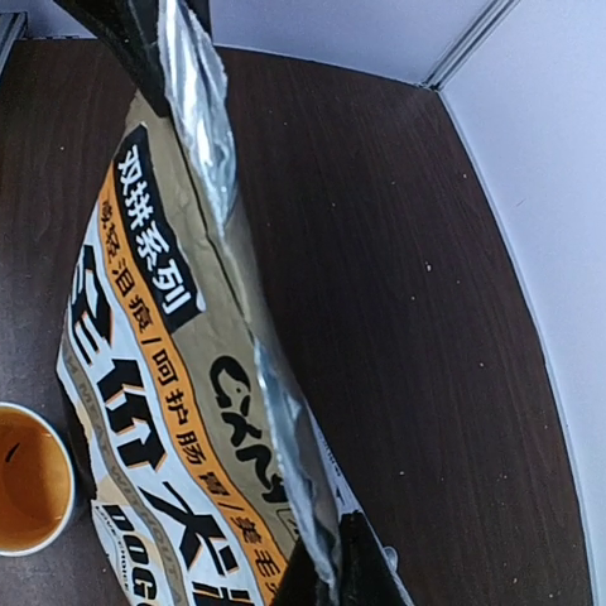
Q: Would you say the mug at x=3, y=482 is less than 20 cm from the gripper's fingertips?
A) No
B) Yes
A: A) No
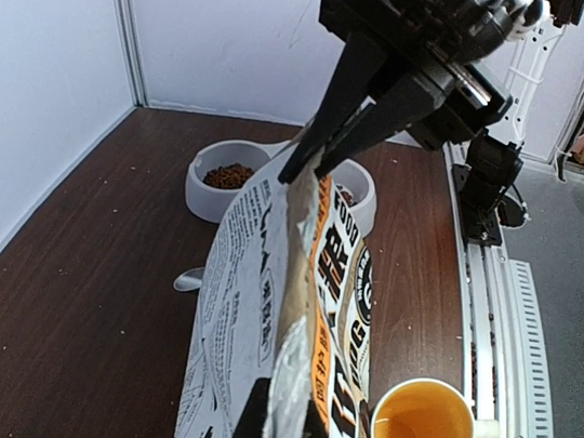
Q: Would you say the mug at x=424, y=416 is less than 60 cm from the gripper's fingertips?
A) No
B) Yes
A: B) Yes
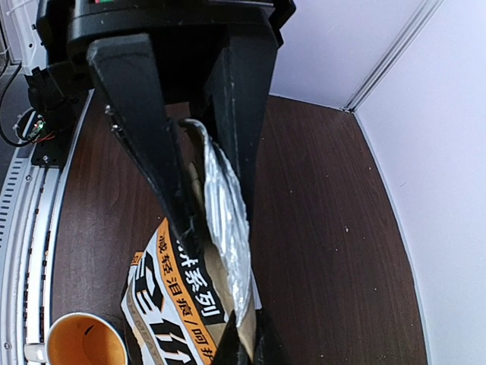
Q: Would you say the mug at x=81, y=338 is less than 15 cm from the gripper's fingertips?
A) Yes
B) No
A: B) No
